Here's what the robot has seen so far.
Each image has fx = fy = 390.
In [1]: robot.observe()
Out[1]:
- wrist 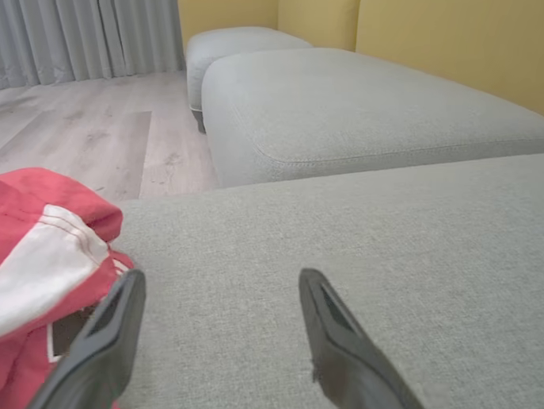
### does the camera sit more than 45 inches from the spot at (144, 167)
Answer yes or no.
Yes

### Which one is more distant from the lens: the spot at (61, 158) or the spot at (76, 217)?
The spot at (61, 158)

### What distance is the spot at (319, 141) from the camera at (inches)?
25.5 inches

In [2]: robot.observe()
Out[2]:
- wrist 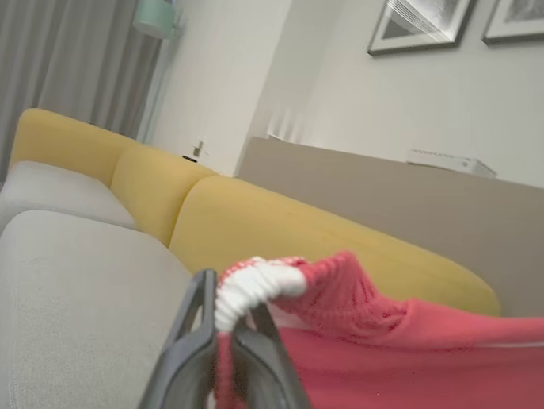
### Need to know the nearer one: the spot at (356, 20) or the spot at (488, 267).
The spot at (488, 267)

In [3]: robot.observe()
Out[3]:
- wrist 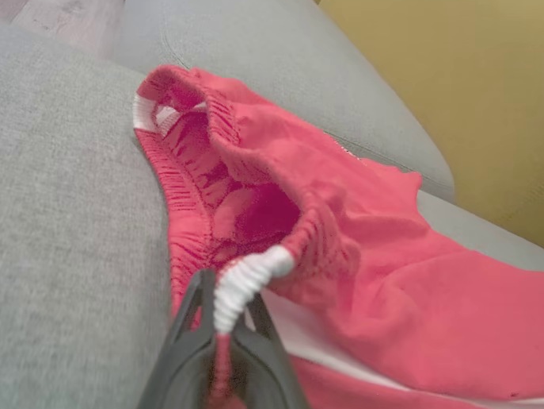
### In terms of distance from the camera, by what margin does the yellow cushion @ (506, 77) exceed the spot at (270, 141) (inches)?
22.2 inches

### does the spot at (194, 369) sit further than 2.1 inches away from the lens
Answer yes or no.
Yes

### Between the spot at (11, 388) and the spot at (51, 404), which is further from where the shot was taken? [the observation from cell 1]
The spot at (11, 388)

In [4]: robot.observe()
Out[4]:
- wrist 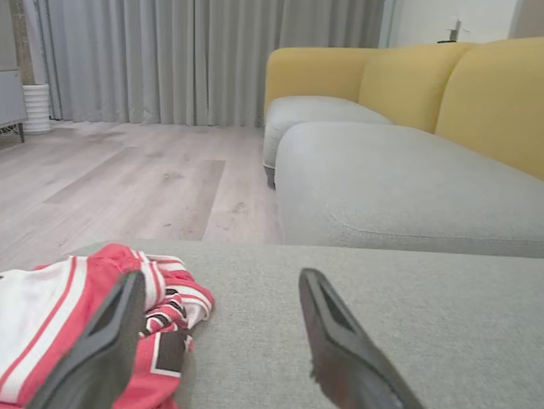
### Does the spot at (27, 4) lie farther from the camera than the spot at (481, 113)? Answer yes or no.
Yes

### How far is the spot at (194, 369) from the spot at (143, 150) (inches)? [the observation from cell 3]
6.2 inches

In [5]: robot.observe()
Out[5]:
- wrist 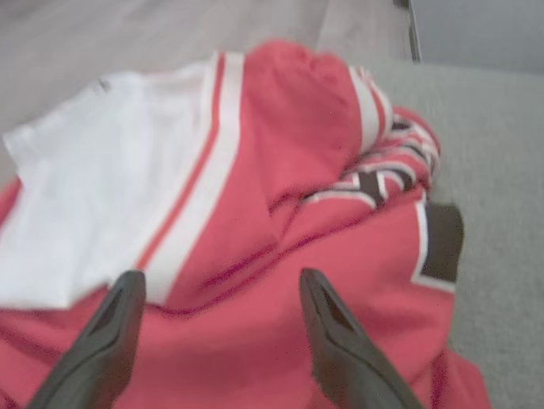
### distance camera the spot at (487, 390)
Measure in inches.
4.8 inches

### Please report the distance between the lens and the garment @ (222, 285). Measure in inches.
4.4 inches

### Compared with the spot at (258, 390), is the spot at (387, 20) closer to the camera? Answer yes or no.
No

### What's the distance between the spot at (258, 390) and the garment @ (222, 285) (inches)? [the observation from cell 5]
1.2 inches

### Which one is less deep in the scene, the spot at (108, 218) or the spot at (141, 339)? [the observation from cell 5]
The spot at (141, 339)

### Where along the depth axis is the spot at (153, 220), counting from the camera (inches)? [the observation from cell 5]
4.5 inches

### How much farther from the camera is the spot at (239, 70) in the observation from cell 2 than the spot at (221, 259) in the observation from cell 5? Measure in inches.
82.2 inches

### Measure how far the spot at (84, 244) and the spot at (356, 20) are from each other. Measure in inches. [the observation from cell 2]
63.9 inches

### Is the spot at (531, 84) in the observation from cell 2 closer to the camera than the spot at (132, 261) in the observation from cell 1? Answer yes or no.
No

